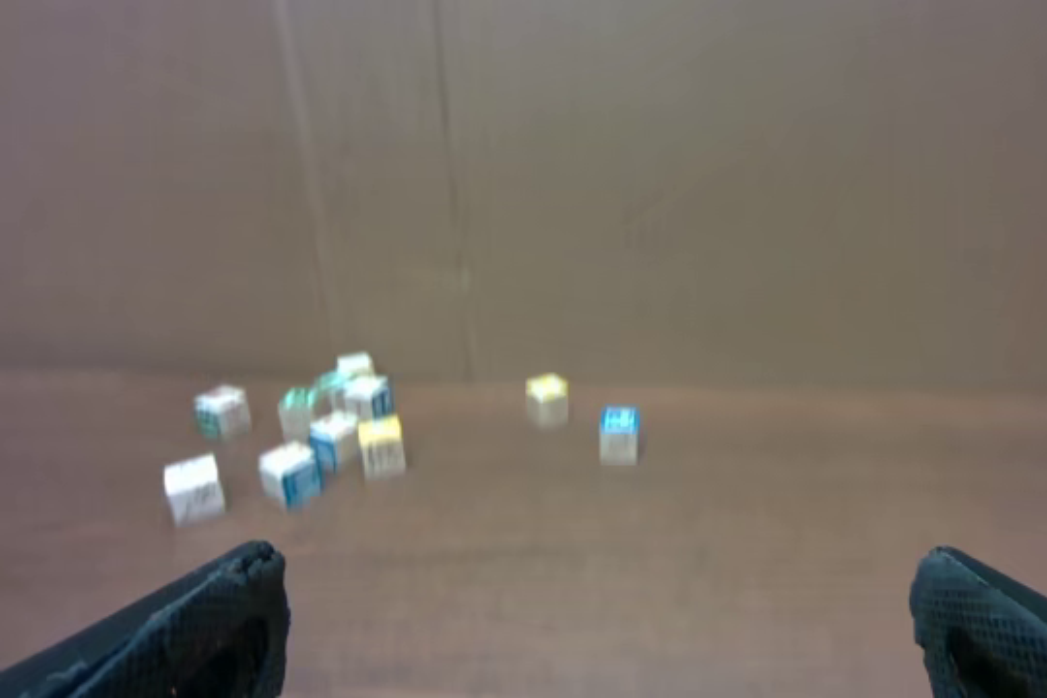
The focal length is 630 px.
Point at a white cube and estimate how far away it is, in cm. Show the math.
Location: (222, 410)
Opposite edges: (217, 389), (227, 436)
Apparent span = √((227 - 217)² + (436 - 389)²) = 48 px
True span ≈ 4.3 cm
Distance from the camera = focal length · true span / apparent span = 630 · 4.3 / 48 = 56.4 cm
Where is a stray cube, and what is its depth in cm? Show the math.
Location: (190, 475)
Opposite edges: (186, 462), (202, 518)
Apparent span = √((202 - 186)² + (518 - 462)²) = 58 px
True span ≈ 4.1 cm
Distance from the camera = focal length · true span / apparent span = 630 · 4.1 / 58 = 44.5 cm
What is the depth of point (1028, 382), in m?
0.633
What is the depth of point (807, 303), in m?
0.615
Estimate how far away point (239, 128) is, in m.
0.584
